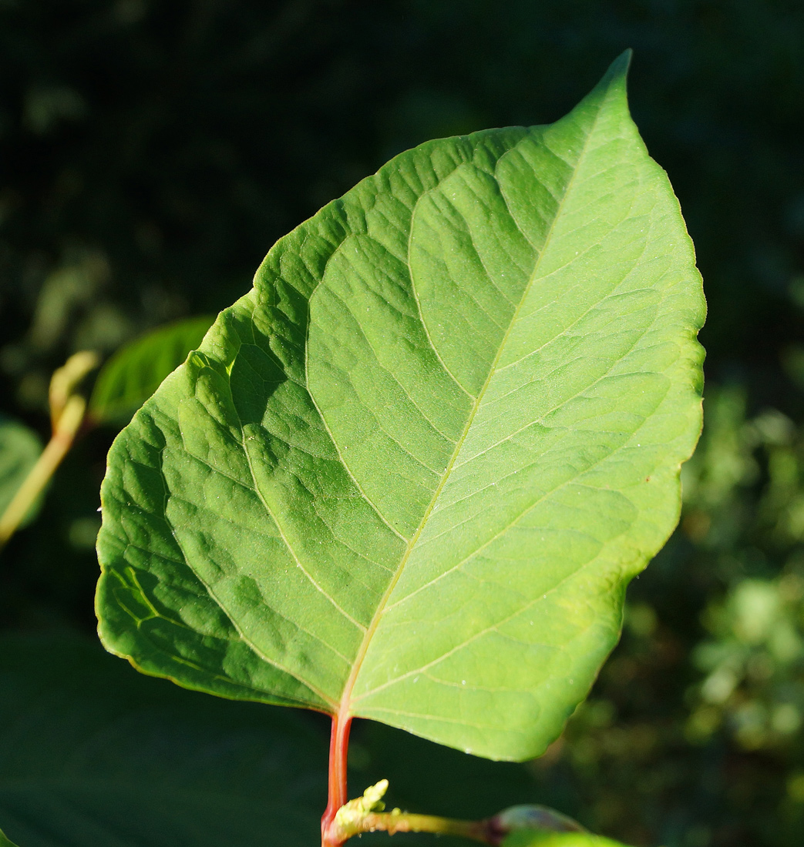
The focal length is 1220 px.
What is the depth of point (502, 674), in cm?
20.6
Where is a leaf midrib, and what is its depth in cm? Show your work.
Position in the image: (465, 429)
Opposite edges: (338, 717), (601, 102)
Apparent size = sqrt((601 - 338)^2 + (717 - 102)^2) = 669 px
Actual size: about 11.9 cm
Depth = focal length * actual size / apparent size = 1220 * 11.9 / 669 = 21.7 cm
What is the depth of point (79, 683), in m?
0.321
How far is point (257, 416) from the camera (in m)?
0.216
